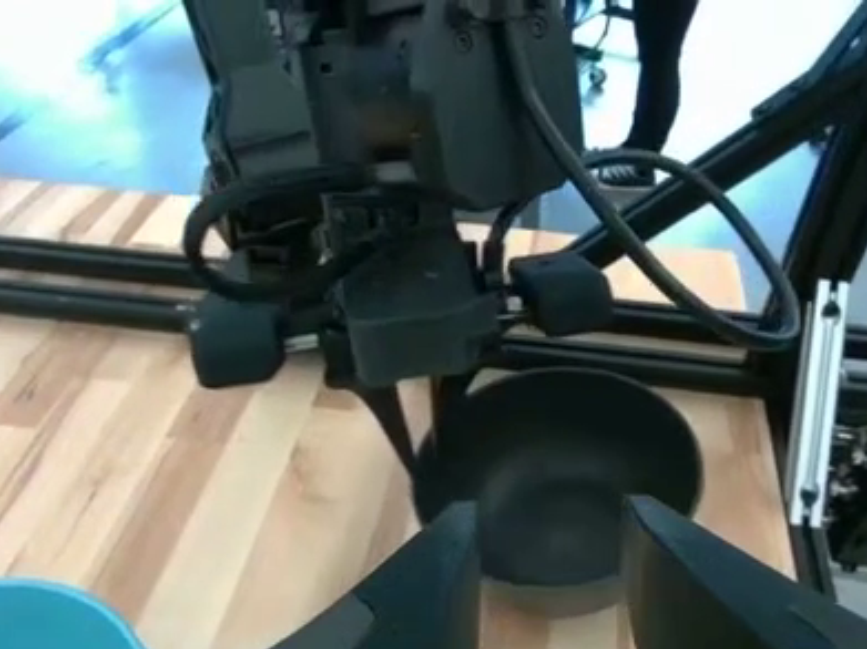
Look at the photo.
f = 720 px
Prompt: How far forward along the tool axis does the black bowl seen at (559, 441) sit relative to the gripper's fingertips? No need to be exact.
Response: about 32 cm

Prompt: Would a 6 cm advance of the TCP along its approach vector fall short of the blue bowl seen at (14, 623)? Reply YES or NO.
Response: YES

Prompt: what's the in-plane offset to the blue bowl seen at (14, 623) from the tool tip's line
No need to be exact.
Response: left by 19 cm, then down by 11 cm

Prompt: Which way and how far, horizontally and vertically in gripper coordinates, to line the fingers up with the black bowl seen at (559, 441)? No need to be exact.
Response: right by 4 cm, then down by 12 cm

